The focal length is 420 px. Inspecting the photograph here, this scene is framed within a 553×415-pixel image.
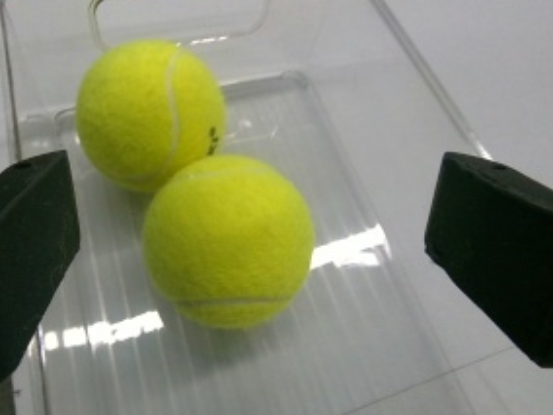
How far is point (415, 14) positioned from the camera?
315 mm

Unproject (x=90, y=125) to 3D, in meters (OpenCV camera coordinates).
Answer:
(-0.072, -0.032, 0.157)

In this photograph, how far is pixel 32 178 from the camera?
7.6 cm

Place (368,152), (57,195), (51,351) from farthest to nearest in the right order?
(368,152), (51,351), (57,195)

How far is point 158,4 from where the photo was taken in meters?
0.272

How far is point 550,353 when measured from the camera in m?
0.076

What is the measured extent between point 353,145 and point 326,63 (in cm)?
6.3

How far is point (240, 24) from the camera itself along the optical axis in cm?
27.5

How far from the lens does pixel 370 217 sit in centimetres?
22.8

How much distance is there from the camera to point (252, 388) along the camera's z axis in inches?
6.91

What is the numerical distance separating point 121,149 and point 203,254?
5.4 cm

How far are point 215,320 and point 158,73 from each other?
0.096 m

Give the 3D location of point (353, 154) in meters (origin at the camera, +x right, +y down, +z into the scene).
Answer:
(0.042, -0.029, 0.245)

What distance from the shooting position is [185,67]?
0.543 feet

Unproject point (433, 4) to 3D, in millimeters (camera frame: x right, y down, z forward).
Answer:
(113, -148, 325)

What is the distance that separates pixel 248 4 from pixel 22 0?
15.7 cm

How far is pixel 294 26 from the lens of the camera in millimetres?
283

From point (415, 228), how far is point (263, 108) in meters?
0.107

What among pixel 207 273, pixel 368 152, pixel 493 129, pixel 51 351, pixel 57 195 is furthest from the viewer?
pixel 493 129

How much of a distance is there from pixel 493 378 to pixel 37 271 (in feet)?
0.663

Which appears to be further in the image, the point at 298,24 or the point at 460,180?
the point at 298,24

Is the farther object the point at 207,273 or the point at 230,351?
the point at 230,351

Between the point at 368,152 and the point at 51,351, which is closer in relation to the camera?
the point at 51,351
